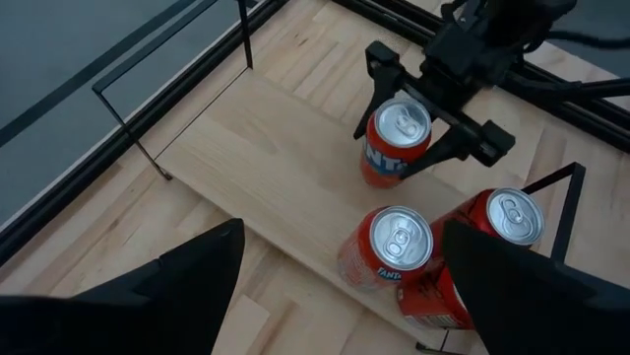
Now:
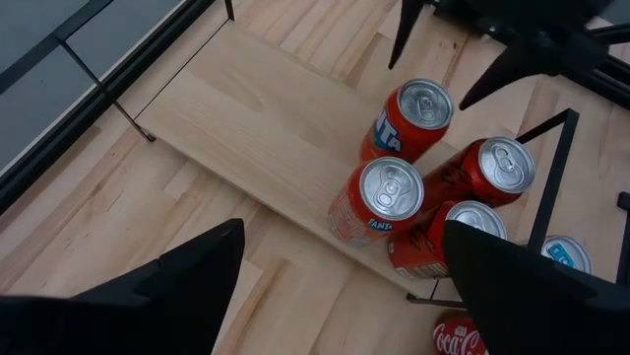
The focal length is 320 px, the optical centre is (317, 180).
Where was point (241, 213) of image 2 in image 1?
[250, 251]
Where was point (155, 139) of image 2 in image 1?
[171, 178]
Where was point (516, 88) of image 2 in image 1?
[523, 135]
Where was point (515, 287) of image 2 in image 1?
on the gripper
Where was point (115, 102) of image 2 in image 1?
[137, 141]
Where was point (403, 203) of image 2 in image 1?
[412, 253]
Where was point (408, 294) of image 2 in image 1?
[417, 343]
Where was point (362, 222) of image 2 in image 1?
[372, 270]
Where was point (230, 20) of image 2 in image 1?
[249, 68]
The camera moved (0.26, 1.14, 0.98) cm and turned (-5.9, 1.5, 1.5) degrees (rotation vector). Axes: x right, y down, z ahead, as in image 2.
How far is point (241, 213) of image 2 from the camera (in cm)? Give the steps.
In image 1: (250, 251)
Lens distortion: small
Corrected for the turn = (250, 251) rotated by (5.9, -1.5, -1.5) degrees = (244, 219)
Disparity in y = 219 - 213 = 6 px, too small to triangulate
Depth ≈ 40.3 cm
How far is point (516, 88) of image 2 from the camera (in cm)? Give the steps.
In image 1: (523, 135)
Lens distortion: small
Corrected for the turn = (523, 135) rotated by (5.9, -1.5, -1.5) degrees = (514, 96)
Disparity in y = 96 - 88 = 8 px, too small to triangulate
Depth ≈ 53.2 cm
